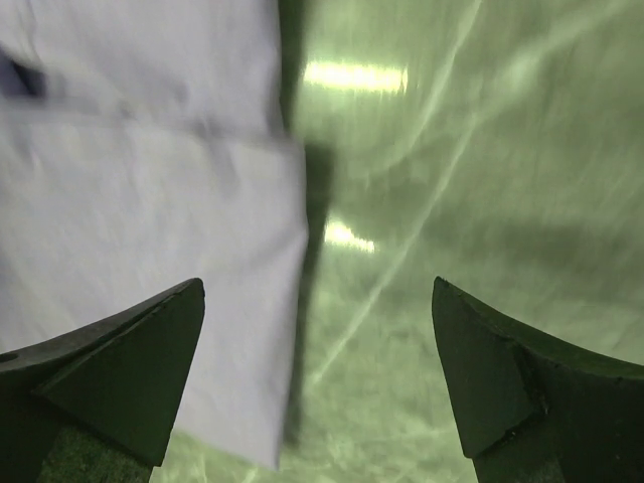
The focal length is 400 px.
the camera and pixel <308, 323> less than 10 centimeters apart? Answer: no
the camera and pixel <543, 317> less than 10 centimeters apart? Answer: no
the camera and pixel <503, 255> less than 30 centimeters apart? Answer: yes
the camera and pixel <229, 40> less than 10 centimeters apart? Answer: no
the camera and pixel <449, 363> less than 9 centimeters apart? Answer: no
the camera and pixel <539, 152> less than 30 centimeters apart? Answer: yes
